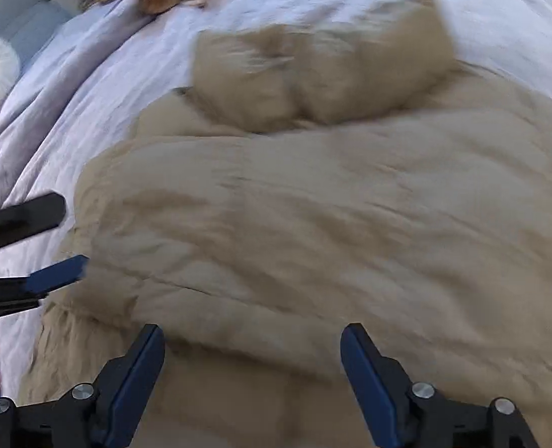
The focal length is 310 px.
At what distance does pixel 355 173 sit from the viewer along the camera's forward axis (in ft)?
0.690

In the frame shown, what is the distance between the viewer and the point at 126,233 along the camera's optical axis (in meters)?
0.231

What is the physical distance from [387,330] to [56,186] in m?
0.514

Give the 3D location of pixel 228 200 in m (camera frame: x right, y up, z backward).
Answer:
(-0.033, 0.017, -0.216)

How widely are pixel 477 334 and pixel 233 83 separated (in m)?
0.261

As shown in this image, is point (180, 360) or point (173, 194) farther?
point (173, 194)

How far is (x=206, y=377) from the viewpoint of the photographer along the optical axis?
17.2 centimetres

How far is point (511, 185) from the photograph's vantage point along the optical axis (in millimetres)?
157

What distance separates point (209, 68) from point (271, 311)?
0.731ft

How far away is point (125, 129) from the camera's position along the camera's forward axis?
0.383 m

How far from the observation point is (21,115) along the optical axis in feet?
1.939

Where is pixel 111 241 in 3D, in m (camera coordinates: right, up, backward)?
(-0.135, -0.013, -0.231)

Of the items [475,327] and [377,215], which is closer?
[475,327]

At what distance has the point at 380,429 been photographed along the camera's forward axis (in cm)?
6.6

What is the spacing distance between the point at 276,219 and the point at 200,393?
0.409 feet

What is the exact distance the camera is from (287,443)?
0.136 metres

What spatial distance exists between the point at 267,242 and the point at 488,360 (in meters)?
0.155

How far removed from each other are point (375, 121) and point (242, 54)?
134 mm

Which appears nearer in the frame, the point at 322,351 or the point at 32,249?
the point at 322,351

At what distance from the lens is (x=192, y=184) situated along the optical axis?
0.226m

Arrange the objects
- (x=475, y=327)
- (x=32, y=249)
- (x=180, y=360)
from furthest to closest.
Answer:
(x=32, y=249) → (x=180, y=360) → (x=475, y=327)

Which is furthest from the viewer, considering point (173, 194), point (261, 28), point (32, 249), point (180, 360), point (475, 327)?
point (32, 249)

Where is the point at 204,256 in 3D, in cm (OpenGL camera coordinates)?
(-4.9, -2.2, -20.8)
